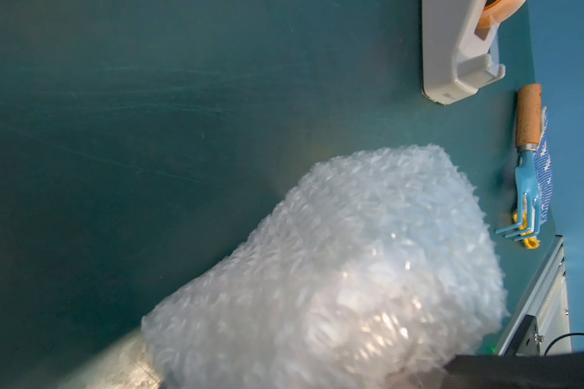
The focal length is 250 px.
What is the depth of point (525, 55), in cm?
34.2
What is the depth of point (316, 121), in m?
0.16
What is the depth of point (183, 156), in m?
0.12
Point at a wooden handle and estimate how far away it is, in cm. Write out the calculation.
Pixel: (529, 94)
Endpoints: (528, 143), (530, 84)
Size in pixels = sqrt((530 - 528)^2 + (143 - 84)^2) = 59 px
Physical size ≈ 7.1 cm
Distance from the camera = focal length * physical size / size in pixels = 250 * 7.1 / 59 = 30.1 cm
